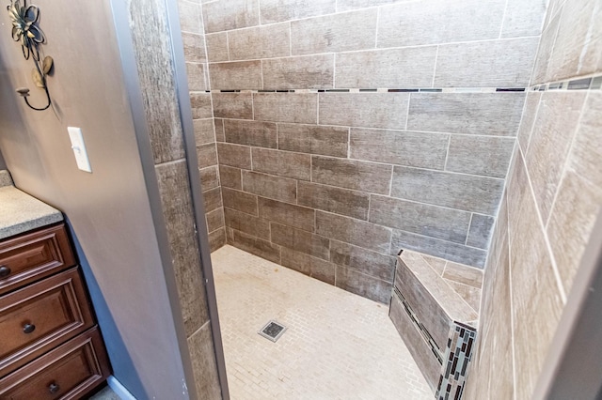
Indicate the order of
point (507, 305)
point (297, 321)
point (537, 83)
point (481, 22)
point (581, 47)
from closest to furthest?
point (581, 47) → point (507, 305) → point (537, 83) → point (481, 22) → point (297, 321)

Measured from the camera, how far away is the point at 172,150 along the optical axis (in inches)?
28.4

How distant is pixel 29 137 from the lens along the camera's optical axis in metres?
1.09

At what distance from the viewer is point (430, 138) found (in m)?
1.51

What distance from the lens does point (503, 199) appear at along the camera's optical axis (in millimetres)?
1313

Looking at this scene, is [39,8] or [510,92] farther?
[510,92]

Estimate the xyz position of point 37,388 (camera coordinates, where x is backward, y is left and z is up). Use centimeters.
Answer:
(-116, 107, -76)

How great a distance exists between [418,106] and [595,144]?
50.5 inches

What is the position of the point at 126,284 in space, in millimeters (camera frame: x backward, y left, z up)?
(-961, 585, -285)

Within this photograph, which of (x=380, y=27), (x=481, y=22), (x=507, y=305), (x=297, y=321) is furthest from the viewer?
(x=297, y=321)

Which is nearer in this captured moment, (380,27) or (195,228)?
(195,228)

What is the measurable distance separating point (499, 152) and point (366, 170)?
26.5 inches

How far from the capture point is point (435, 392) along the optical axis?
1.37m

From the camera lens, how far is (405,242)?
1752mm

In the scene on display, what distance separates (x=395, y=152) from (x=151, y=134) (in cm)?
131

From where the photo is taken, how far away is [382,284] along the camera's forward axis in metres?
1.92

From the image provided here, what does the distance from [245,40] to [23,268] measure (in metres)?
1.75

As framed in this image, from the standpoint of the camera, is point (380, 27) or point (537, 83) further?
point (380, 27)

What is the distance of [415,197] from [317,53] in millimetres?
1032

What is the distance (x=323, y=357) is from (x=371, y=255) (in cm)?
69

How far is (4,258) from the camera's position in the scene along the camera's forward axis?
100 centimetres

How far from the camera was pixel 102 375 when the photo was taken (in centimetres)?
134

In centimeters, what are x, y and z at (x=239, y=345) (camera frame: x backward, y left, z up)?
(-169, 36, -86)
